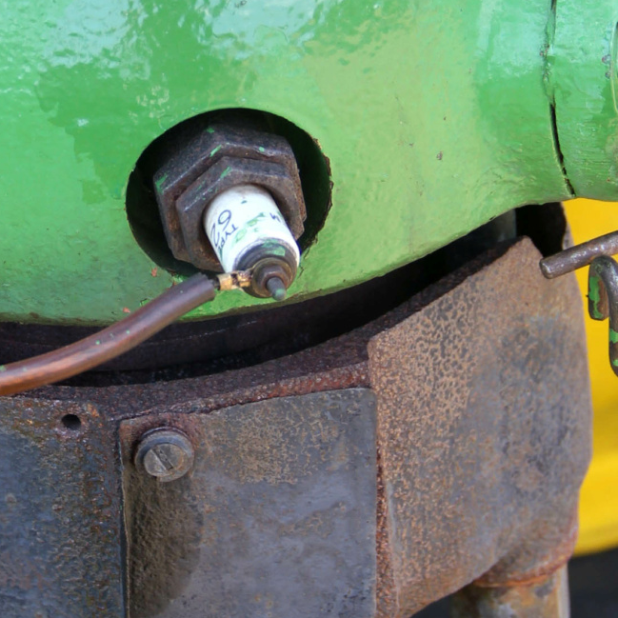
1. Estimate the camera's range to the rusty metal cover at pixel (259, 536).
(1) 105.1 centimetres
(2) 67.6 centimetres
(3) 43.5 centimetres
2
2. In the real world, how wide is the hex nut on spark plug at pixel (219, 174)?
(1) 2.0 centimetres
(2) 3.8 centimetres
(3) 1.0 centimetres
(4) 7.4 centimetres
2
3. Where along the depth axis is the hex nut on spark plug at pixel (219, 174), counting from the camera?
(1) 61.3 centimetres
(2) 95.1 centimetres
1
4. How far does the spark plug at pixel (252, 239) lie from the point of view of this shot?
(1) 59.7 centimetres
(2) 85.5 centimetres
1
